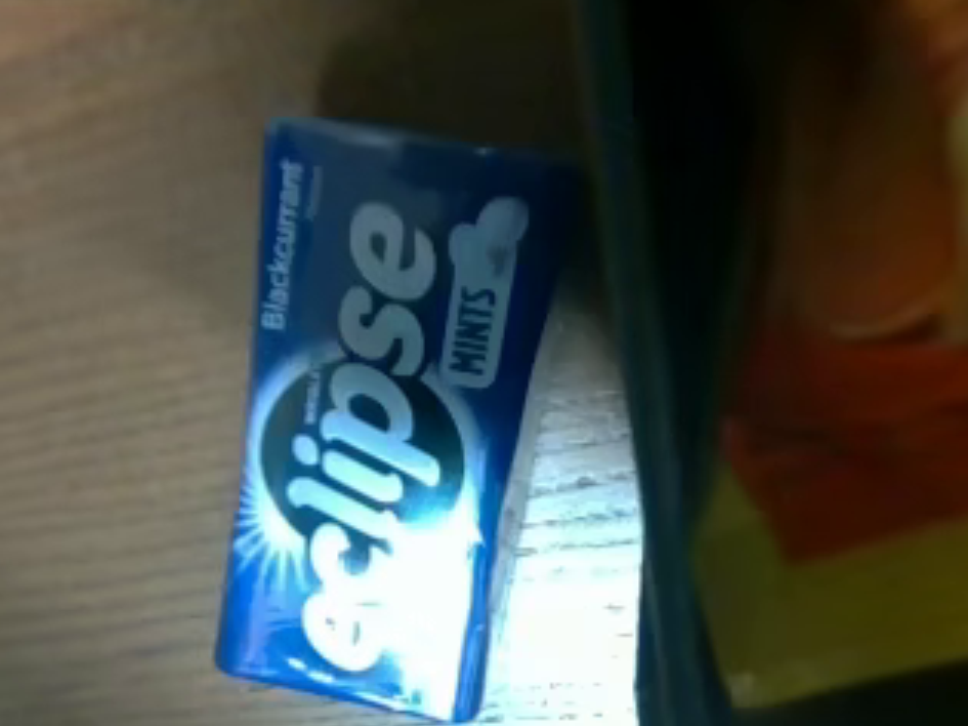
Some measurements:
From the image, the width of the blue Eclipse gum box is estimated at 1.3 inches.
The actual length of the blue Eclipse gum box is close to 2.9 inches.
From the viewpoint of this photo, the blue Eclipse gum box is 4.7 inches away.
